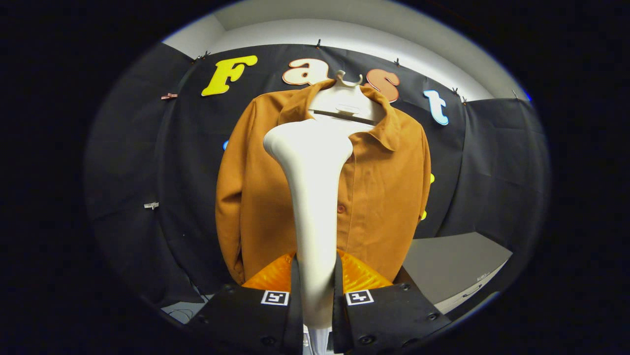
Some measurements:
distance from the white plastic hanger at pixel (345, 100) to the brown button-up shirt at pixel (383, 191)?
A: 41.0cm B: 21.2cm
B
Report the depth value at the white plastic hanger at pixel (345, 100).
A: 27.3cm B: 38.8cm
A
